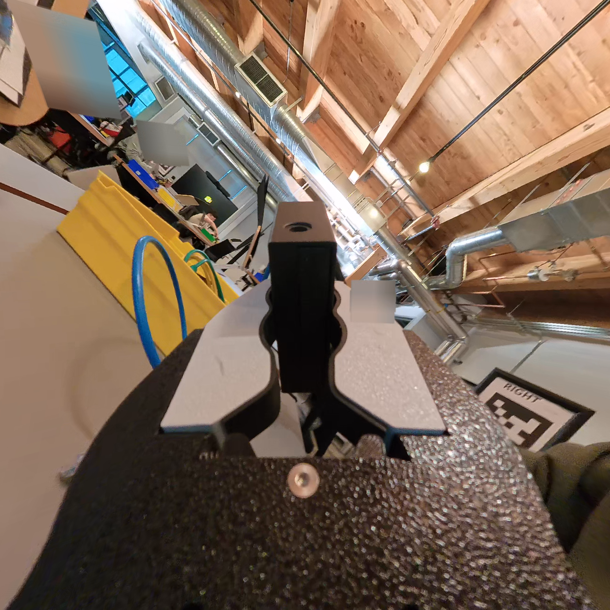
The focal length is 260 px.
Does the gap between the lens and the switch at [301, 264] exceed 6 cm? Yes.
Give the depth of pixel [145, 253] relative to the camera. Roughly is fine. 34 cm.
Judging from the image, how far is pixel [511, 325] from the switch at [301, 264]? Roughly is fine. 434 cm.
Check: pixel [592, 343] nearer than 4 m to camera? Yes.
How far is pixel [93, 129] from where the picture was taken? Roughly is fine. 157 cm.
